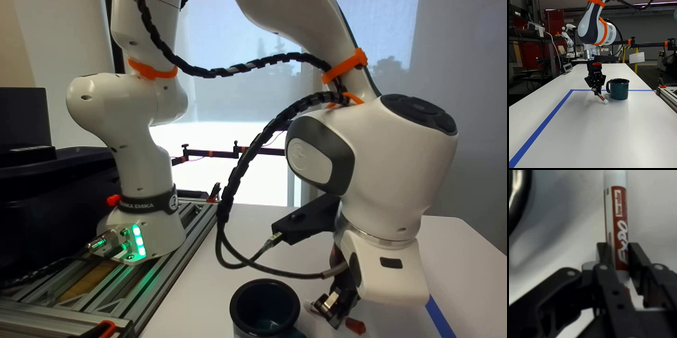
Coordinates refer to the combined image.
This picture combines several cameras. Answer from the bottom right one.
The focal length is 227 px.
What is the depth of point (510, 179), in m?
0.10
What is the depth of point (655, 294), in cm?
10.7
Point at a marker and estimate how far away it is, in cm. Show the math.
Pixel: (616, 209)
Edges: (605, 226), (628, 225)
Apparent span = √((628 - 605)² + (226 - 225)²) = 23 px
Actual span ≈ 1.7 cm
Distance = focal length × actual span / apparent span = 227 × 1.7 / 23 = 16.8 cm
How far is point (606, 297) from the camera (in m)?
0.09
